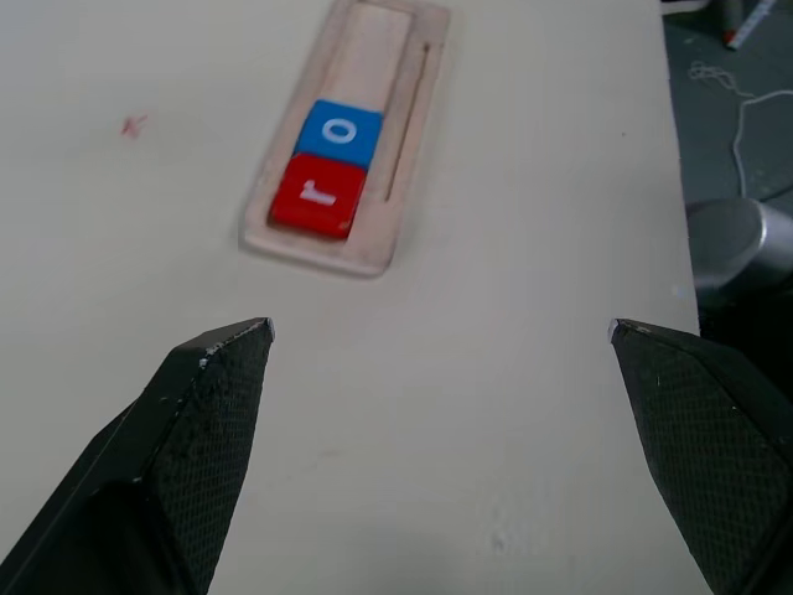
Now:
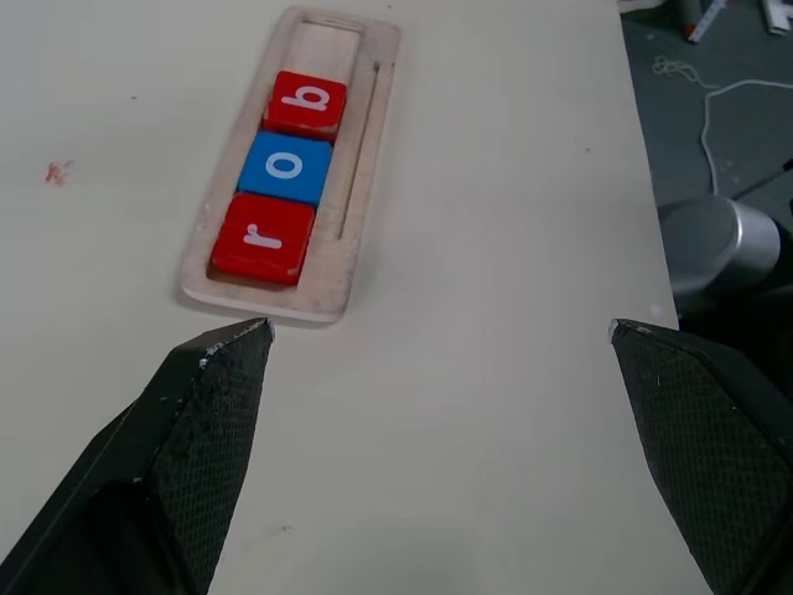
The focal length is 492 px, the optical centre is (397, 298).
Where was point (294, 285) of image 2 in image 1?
[344, 239]
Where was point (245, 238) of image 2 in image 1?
[302, 193]
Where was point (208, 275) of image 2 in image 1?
[268, 225]
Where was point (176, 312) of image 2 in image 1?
[237, 256]
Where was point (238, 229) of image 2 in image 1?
[296, 185]
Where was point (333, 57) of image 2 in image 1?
[386, 35]
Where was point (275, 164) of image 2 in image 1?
[331, 129]
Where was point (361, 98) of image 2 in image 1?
[411, 75]
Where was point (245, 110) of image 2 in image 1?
[304, 79]
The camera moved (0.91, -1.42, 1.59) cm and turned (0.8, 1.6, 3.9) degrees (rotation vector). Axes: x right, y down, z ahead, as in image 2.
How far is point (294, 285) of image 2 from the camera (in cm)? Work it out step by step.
In image 1: (344, 239)
Lens distortion: small
Without the rotation = (344, 239) rotated by (-0.8, -1.6, -3.9) degrees = (326, 250)
Shift in y = 250 − 285 = -35 px
Pixels from centre = 250 − 298 = -48 px
Depth = (focal length × move down − pixels from centre × move ahead) / shift = (492 × (-1.42) − (-48) × 1.59) / (-35) = (-698.64 − (-76.32)) / (-35) = -622.32 / (-35) = 17.8 cm
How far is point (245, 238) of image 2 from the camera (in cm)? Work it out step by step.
In image 1: (302, 193)
Lens distortion: small
Without the rotation = (302, 193) rotated by (-0.8, -1.6, -3.9) degrees = (281, 207)
Shift in x = 281 − 245 = 36 px
Pixels from centre = 281 − 397 = -116 px
Depth = (focal length × move right − pixels from centre × move ahead) / shift = (492 × 0.91 − (-116) × 1.59) / 36 = (447.72 − (-184.44)) / 36 = 632.16 / 36 = 17.6 cm
